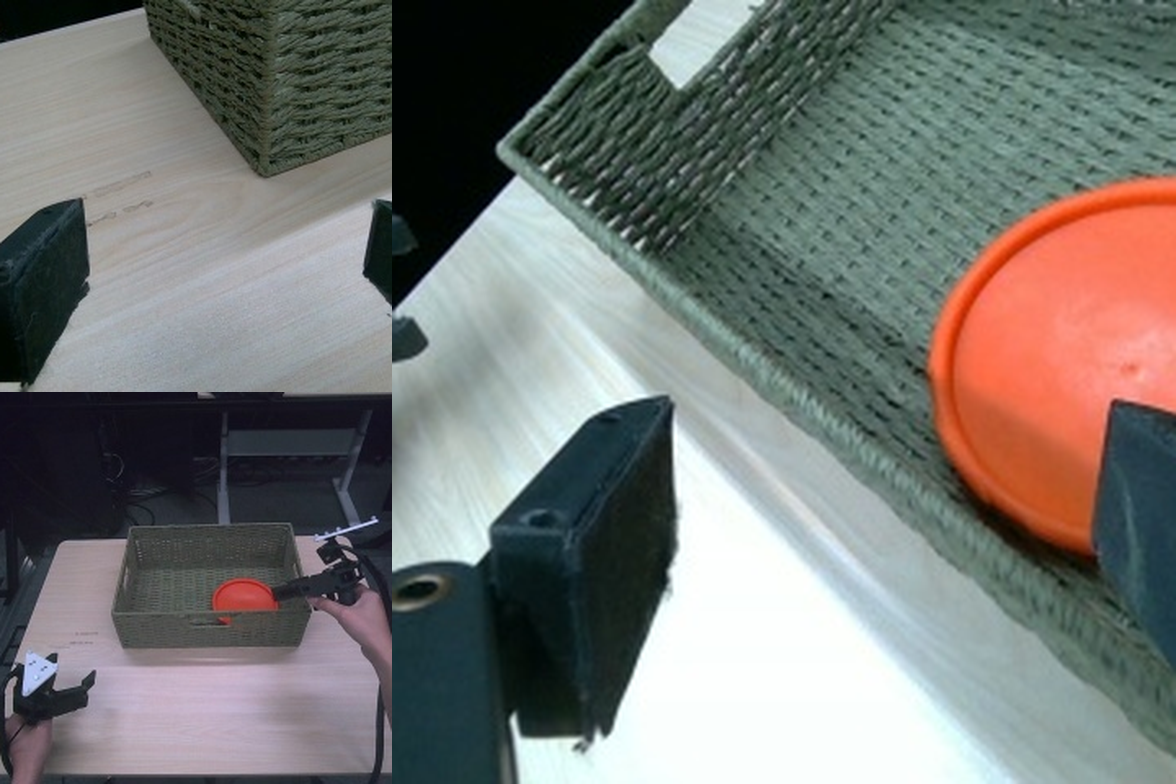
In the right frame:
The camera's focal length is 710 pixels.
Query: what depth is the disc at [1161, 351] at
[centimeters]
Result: 24.7 cm.
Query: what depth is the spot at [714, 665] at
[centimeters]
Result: 30.5 cm.
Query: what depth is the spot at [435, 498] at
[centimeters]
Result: 45.4 cm.
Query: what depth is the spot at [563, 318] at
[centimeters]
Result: 47.1 cm.
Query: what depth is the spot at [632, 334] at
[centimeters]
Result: 42.8 cm.
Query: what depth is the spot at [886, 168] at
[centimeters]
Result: 37.8 cm.
